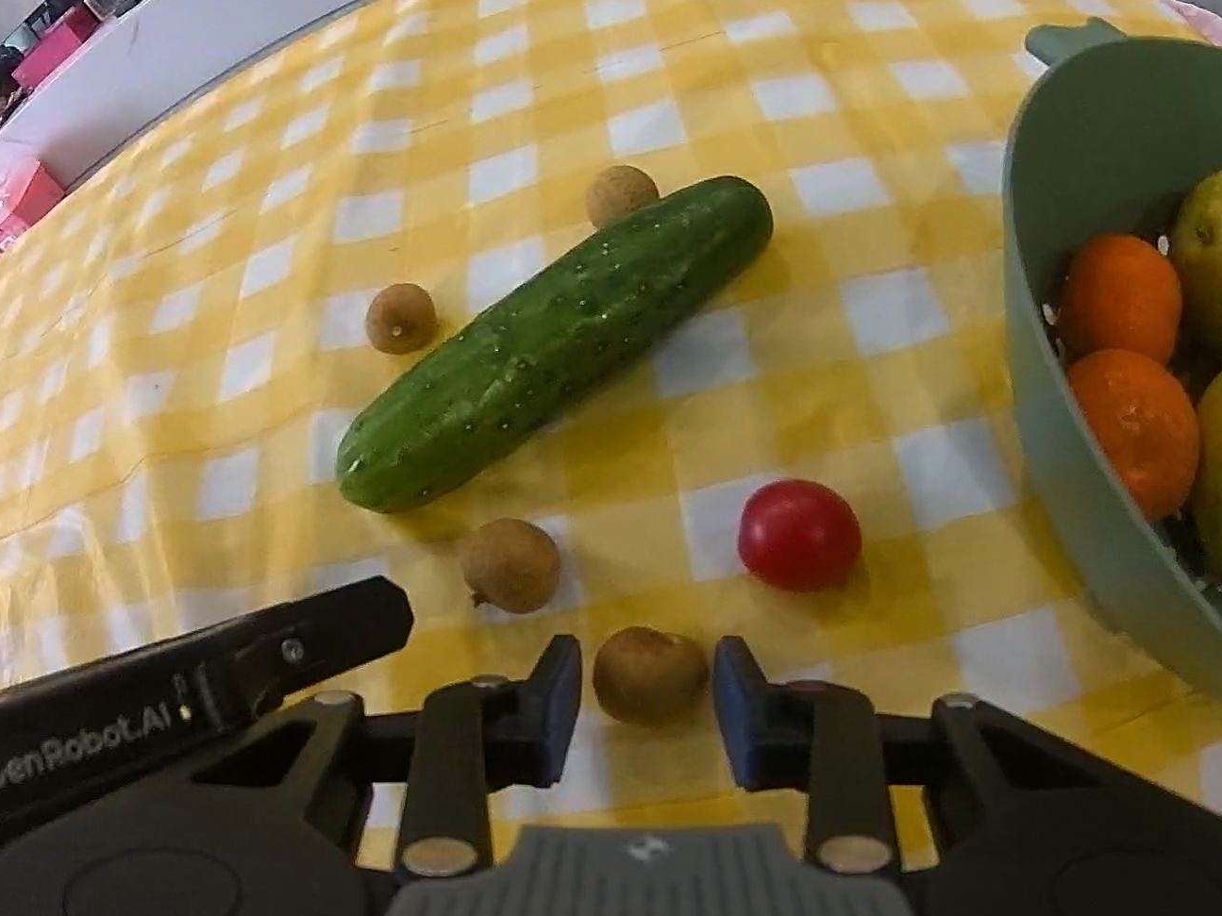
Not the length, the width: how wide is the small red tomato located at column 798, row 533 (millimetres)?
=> roughly 30 millimetres
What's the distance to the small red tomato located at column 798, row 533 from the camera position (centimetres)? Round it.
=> roughly 17 centimetres
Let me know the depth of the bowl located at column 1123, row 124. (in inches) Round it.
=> roughly 6 inches
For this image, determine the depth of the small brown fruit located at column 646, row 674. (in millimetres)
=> roughly 160 millimetres
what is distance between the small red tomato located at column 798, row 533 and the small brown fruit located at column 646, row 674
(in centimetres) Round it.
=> roughly 5 centimetres
